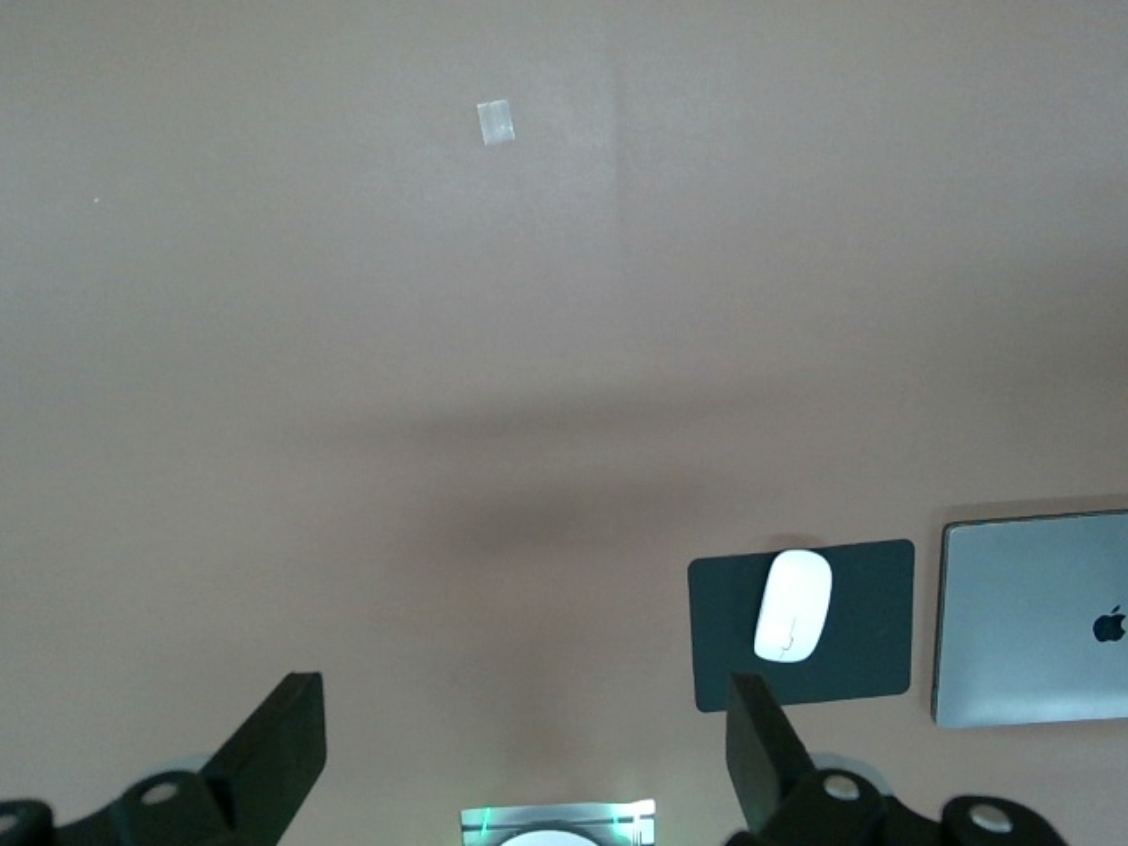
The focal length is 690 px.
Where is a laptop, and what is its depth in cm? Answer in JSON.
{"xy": [1031, 644], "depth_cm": 64.0}
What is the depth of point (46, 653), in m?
0.638
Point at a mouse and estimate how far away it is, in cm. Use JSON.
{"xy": [797, 594], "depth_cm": 61.5}
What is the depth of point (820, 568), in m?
0.611
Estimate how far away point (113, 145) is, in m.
0.526
